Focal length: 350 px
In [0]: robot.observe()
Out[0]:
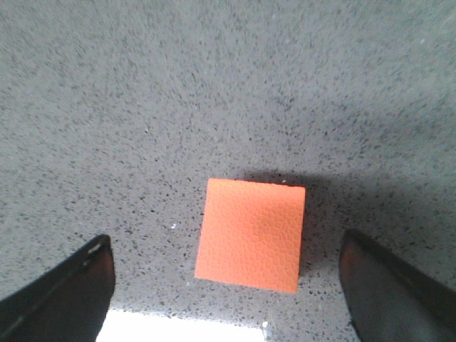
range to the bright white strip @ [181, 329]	26.0 centimetres
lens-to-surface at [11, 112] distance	32.9 centimetres
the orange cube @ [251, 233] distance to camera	20.8 centimetres
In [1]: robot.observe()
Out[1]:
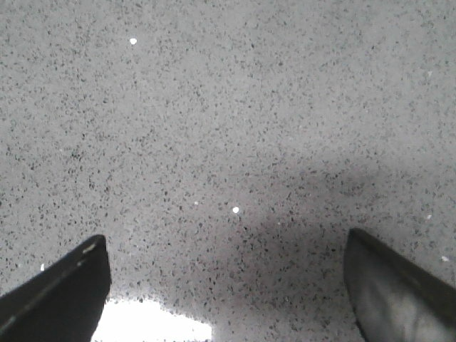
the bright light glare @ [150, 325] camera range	22.9 centimetres
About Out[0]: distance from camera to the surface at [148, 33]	32.7 centimetres
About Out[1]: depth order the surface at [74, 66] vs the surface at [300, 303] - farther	the surface at [74, 66]
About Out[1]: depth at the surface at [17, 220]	24.7 centimetres
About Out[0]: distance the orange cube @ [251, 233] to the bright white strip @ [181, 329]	10.7 centimetres
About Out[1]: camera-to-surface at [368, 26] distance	28.5 centimetres
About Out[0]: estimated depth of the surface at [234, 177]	28.1 centimetres
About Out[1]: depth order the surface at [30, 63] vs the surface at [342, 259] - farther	the surface at [30, 63]
